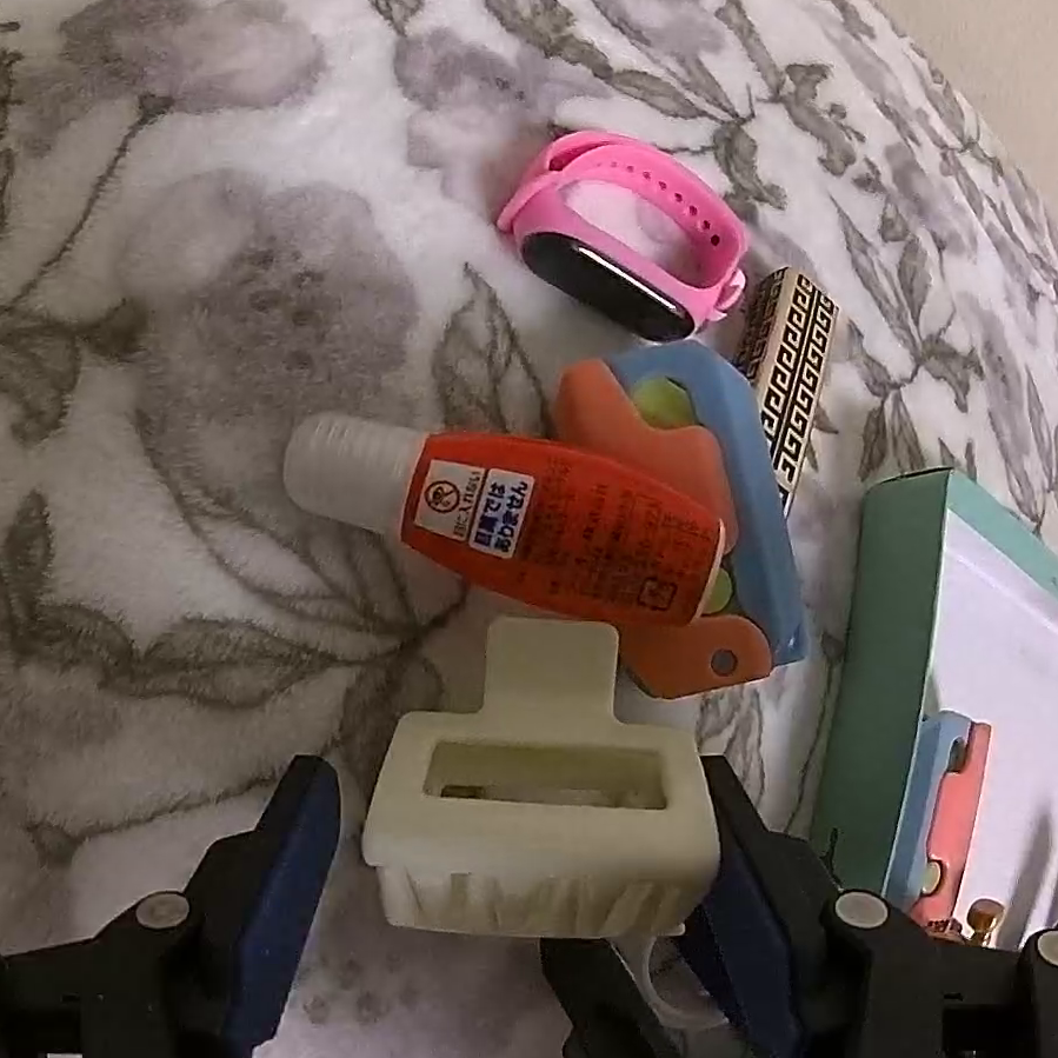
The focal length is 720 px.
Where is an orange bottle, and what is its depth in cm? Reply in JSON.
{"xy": [561, 529], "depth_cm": 11.4}
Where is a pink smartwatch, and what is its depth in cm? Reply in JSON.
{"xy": [587, 264], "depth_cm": 14.3}
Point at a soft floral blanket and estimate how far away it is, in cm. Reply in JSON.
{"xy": [19, 146], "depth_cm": 10.4}
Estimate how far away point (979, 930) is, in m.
0.164
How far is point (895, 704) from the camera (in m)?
0.161
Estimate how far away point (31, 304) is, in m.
0.106
